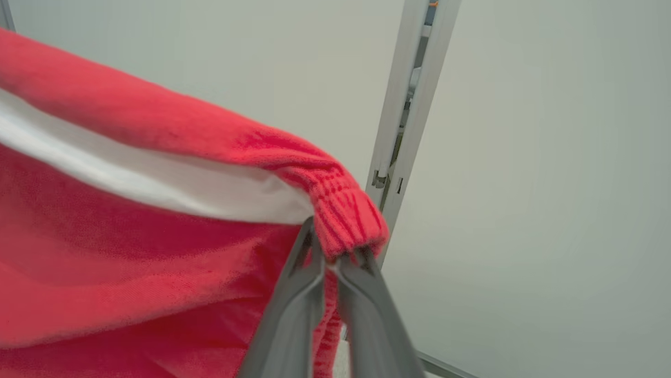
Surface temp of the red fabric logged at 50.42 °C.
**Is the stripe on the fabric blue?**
No, it's white.

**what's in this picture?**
A gripper holding the elasticated end of a red and white piece of fabric in front of pale panels.

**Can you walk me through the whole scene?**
A gripper reaching up from the bottom edge is pinching the gathered end of a piece of red fabric with a white stripe, which stretches off to the left. Behind it are large plain pale panels. A narrow gap between two of them shows a few small things behind.

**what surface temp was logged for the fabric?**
50.42 °C

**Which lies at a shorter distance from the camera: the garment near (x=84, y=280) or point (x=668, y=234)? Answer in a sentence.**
The garment near (x=84, y=280) and point (x=668, y=234) differ in depth, and the closer of them is the garment near (x=84, y=280).

